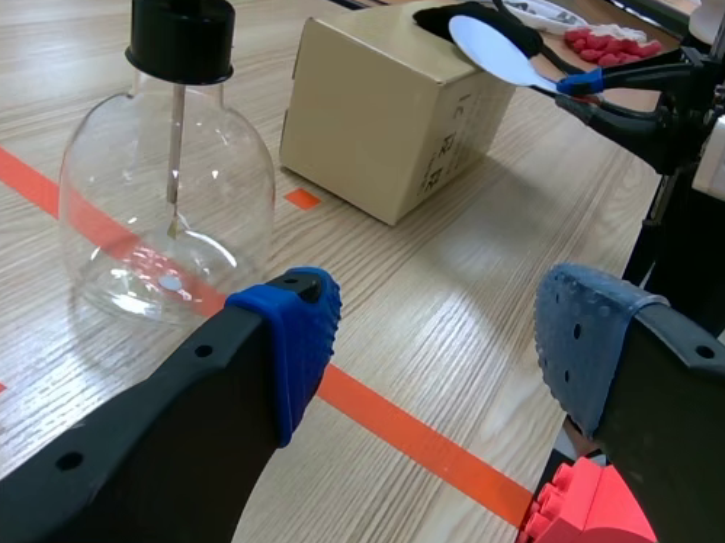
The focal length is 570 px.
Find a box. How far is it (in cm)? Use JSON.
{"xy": [393, 112], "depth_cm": 34.2}
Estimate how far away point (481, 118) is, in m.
0.428
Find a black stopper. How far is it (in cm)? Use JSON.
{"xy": [182, 25], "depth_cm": 20.4}
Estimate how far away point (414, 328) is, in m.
0.314
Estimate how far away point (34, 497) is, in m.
0.067
